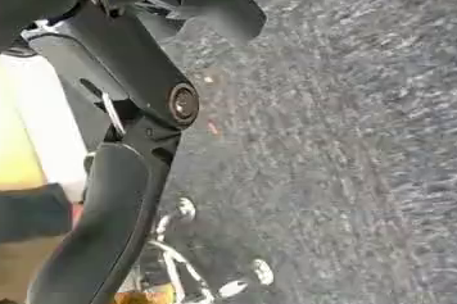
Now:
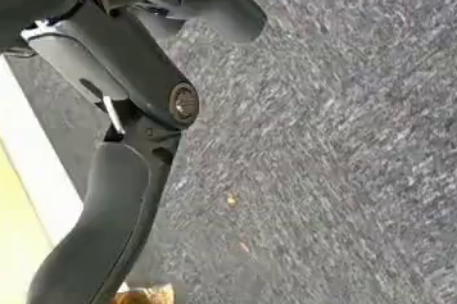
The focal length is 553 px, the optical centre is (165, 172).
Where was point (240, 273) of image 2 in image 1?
[203, 154]
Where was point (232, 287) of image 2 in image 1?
[193, 166]
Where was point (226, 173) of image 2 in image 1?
[208, 50]
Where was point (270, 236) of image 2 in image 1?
[242, 122]
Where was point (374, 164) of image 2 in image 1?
[368, 68]
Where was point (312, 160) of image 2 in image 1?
[304, 52]
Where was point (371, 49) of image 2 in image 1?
out of view
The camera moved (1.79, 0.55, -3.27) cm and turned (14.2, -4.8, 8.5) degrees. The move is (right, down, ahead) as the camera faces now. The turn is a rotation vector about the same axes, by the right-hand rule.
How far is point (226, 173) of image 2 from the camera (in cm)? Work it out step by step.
Same point in image 1: (208, 50)
Lens distortion: small
Corrected for the turn = (208, 50) rotated by (-14.2, 4.8, -8.5) degrees = (245, 180)
Shift in x = 245 − 226 = 19 px
Pixels from centre = 245 − 165 = 80 px
Depth = (focal length × move right − pixels from centre × move ahead) / shift = (553 × 1.79 − 80 × (-3.27)) / 19 = (989.87 − (-261.6)) / 19 = 1251.47 / 19 = 65.9 cm
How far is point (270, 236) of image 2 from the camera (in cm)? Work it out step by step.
Same point in image 1: (242, 122)
Lens distortion: small
Corrected for the turn = (242, 122) rotated by (-14.2, 4.8, -8.5) degrees = (292, 245)
Shift in x = 292 − 270 = 22 px
Pixels from centre = 292 − 165 = 127 px
Depth = (focal length × move right − pixels from centre × move ahead) / shift = (553 × 1.79 − 127 × (-3.27)) / 22 = (989.87 − (-415.29)) / 22 = 1405.16 / 22 = 63.9 cm
